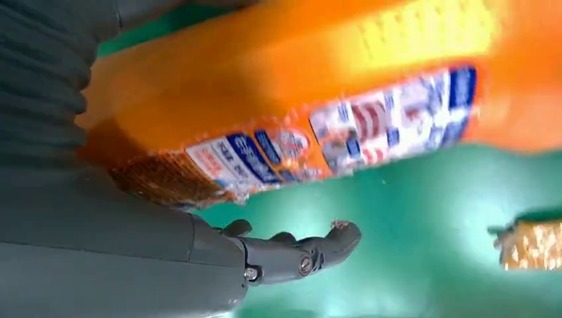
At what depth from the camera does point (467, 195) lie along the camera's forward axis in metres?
0.18

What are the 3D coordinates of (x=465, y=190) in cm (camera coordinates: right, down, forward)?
(11.7, 1.9, 18.0)

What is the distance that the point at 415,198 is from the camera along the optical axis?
190 millimetres

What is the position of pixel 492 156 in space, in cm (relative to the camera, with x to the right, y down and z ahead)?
(11.7, -0.3, 15.8)

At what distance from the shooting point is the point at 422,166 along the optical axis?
168 millimetres

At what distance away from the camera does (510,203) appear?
186mm

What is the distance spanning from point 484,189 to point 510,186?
0.047 ft

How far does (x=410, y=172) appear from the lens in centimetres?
17.3

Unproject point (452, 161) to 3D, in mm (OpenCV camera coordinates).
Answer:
(98, 0, 164)

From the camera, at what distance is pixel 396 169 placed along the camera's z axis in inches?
6.78

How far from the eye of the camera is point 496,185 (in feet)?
0.57

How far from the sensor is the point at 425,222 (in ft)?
0.68

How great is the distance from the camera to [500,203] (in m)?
0.19
